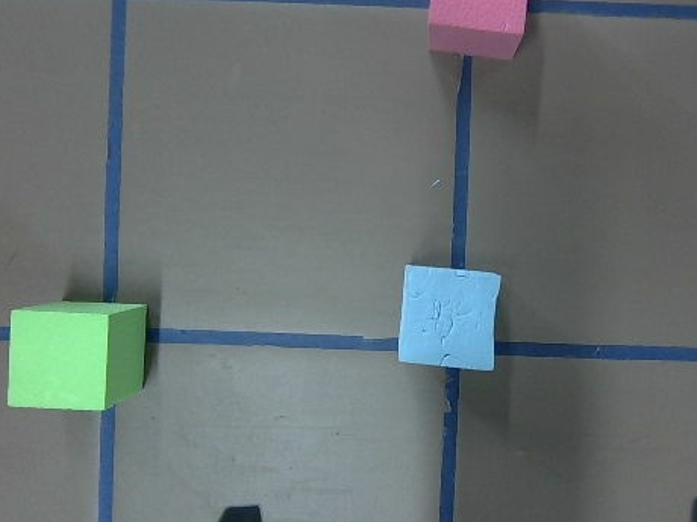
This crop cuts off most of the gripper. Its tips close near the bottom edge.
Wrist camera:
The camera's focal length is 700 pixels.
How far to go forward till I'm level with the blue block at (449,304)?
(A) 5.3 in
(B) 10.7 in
B

